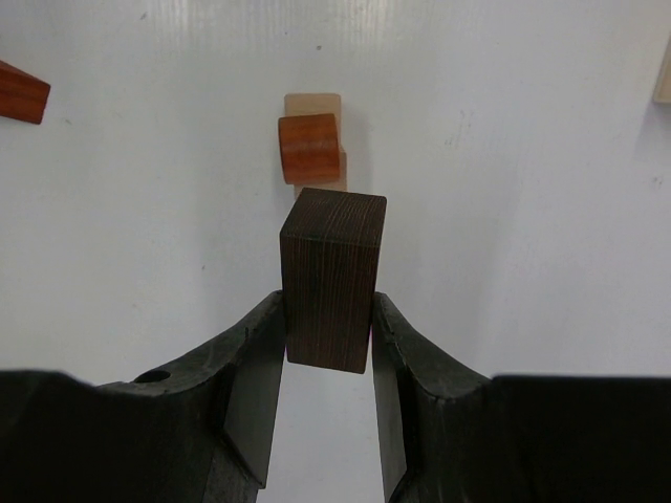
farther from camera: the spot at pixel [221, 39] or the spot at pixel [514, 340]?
The spot at pixel [514, 340].

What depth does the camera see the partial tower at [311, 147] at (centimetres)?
21.3 centimeters.

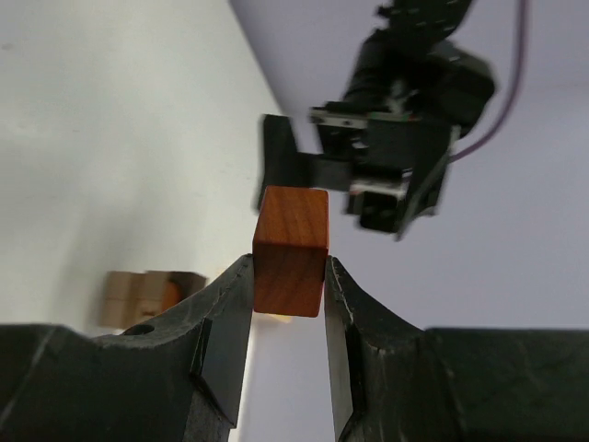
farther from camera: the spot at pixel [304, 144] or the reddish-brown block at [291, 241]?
The spot at pixel [304, 144].

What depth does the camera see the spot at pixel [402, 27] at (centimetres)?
27.8 centimeters.

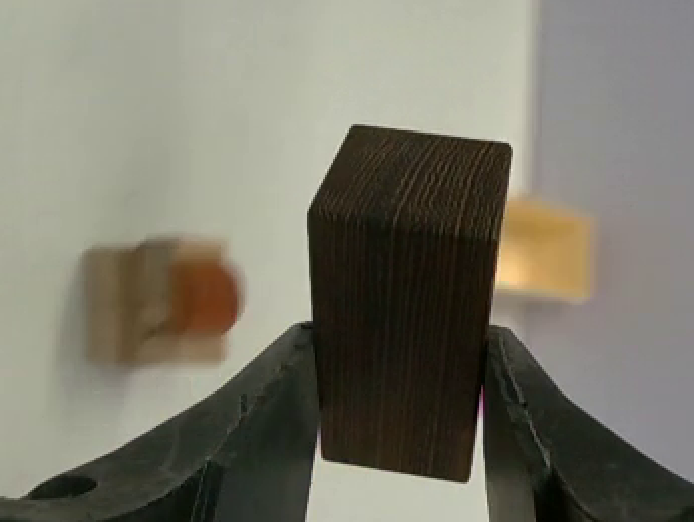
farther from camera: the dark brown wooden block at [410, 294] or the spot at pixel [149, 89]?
The spot at pixel [149, 89].

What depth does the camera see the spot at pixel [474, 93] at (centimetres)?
66.9 centimeters.

